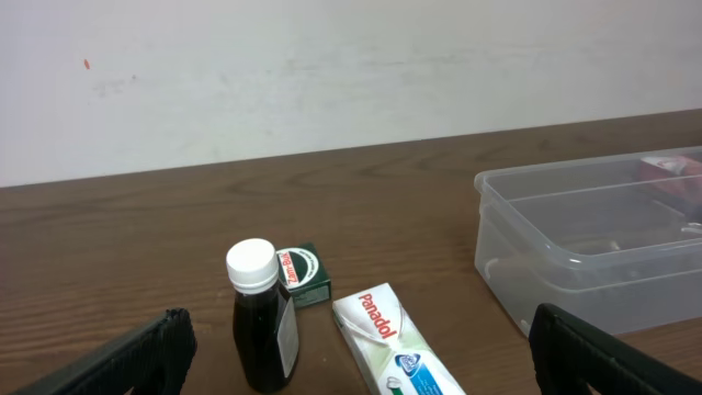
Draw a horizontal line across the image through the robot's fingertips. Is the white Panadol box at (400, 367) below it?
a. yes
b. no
a
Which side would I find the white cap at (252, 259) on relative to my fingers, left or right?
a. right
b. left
b
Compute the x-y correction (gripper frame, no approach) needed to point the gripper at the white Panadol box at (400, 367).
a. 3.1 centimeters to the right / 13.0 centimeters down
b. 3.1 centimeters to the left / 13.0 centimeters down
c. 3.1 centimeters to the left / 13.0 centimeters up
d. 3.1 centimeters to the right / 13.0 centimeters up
a
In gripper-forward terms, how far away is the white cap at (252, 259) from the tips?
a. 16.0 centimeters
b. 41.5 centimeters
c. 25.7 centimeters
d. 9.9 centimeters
d
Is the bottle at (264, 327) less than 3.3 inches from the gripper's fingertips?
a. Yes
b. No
b
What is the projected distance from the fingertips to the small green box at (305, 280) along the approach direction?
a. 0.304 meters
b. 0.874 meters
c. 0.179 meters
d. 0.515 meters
c
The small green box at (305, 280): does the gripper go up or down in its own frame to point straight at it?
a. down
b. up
a
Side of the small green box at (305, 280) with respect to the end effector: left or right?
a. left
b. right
a
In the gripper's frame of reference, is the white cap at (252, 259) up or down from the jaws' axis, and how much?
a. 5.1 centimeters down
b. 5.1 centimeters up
a
